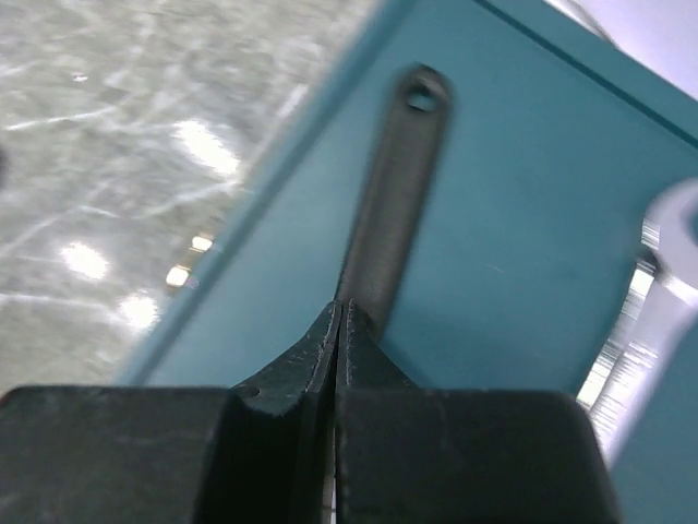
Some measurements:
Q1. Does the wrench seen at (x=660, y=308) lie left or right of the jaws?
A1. right

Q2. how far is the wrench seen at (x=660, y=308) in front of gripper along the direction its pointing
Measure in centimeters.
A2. 0.5

